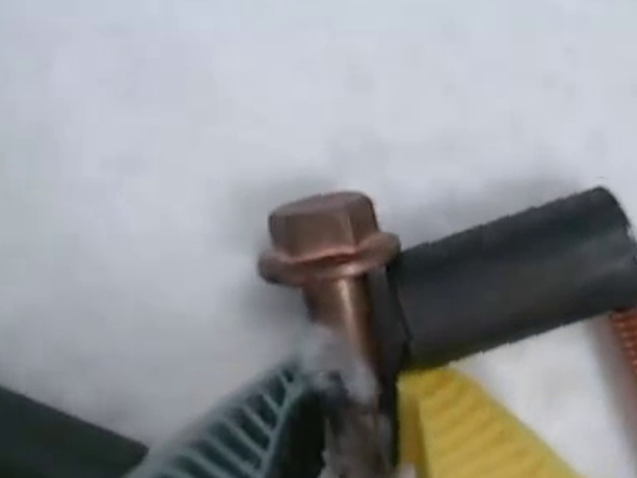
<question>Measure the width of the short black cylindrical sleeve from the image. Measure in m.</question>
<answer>roughly 0.018 metres</answer>
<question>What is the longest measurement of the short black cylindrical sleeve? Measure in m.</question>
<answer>roughly 0.036 metres</answer>
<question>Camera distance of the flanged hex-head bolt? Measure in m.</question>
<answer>roughly 0.105 metres</answer>
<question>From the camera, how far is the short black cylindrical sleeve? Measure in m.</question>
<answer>roughly 0.109 metres</answer>
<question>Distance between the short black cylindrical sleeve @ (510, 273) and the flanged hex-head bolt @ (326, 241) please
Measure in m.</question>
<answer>roughly 0.027 metres</answer>
